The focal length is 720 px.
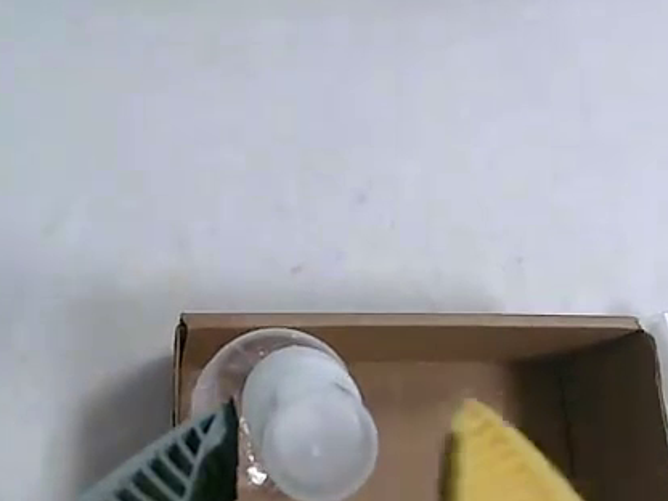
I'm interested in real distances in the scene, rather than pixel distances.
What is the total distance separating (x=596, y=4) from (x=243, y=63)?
0.171 meters

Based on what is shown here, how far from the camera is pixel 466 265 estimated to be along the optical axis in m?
0.298

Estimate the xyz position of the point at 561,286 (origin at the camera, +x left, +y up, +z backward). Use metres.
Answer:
(-0.093, -0.015, -0.304)

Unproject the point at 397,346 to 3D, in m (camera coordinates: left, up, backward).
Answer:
(-0.022, -0.034, -0.256)

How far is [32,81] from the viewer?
28.0cm

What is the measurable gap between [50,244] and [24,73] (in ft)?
0.232

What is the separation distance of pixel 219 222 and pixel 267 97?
0.191ft

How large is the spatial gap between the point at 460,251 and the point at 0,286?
0.580 ft

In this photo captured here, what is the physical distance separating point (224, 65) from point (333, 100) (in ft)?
0.155

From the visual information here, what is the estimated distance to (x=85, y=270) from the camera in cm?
26.4

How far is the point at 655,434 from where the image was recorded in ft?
0.853

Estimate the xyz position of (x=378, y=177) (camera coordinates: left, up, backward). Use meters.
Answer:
(-0.018, 0.030, -0.299)

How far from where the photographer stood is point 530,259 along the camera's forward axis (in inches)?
11.97

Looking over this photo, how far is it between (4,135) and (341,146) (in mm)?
131

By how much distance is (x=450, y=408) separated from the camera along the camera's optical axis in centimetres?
28.1

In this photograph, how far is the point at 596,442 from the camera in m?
0.280

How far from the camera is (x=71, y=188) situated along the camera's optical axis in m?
0.271

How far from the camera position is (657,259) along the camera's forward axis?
0.318 m
